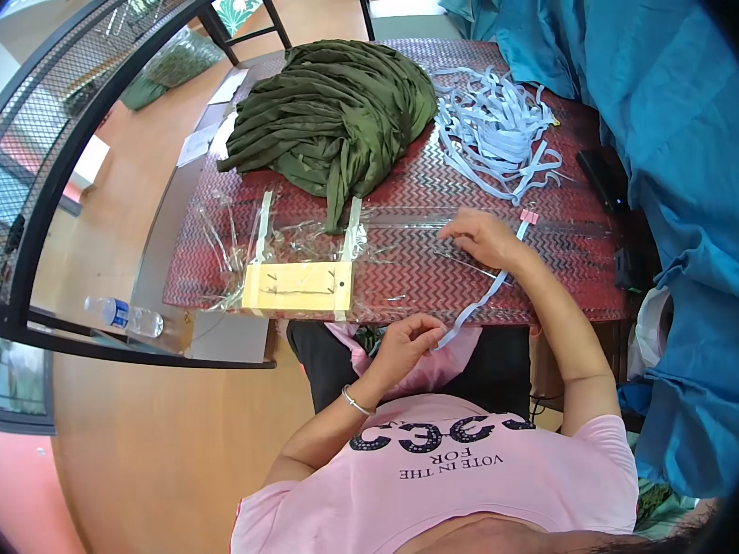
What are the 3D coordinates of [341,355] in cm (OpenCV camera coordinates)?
(-5.6, 16.3, 57.9)

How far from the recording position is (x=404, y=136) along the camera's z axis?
48.0cm

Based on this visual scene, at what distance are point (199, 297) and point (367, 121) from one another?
1.569 ft

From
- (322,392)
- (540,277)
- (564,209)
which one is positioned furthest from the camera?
(322,392)

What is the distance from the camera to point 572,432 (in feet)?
0.86

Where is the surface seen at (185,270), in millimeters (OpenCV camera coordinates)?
(-416, -13, 551)

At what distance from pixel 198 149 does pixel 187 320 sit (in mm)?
578

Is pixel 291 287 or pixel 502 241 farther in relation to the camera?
pixel 291 287

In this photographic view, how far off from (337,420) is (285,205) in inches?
16.26

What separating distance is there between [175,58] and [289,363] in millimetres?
2743

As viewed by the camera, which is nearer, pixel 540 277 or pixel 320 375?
pixel 540 277

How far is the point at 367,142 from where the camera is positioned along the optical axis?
0.44 metres

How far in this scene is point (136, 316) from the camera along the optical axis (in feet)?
1.68

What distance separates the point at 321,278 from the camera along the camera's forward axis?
0.47 m

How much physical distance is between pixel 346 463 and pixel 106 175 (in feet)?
9.27

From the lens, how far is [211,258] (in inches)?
21.47

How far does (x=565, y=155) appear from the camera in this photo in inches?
18.86

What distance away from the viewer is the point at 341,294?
0.46 meters

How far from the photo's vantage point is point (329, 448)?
0.36m

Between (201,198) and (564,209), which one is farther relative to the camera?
(201,198)

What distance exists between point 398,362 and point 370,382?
0.164ft

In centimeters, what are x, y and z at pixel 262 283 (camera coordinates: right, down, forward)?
(-19.0, 1.1, 48.2)

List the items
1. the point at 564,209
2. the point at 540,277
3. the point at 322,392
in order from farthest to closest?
the point at 322,392 > the point at 564,209 > the point at 540,277
